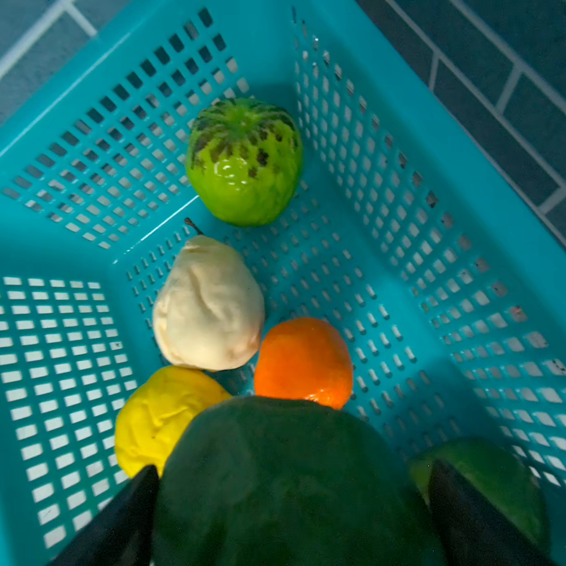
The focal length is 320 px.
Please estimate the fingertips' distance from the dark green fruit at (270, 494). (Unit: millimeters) Estimated at 30 millimeters.
